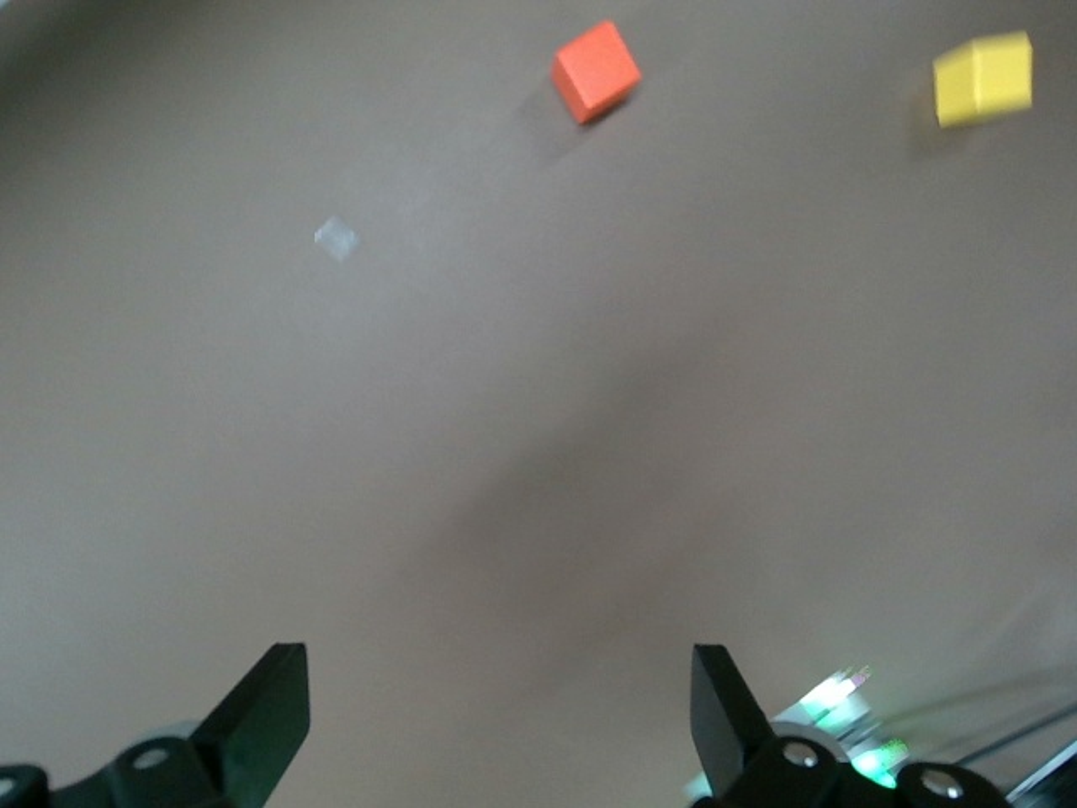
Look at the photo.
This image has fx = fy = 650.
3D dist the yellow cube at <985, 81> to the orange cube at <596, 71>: 33.0 cm.
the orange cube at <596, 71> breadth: 6.3 cm.
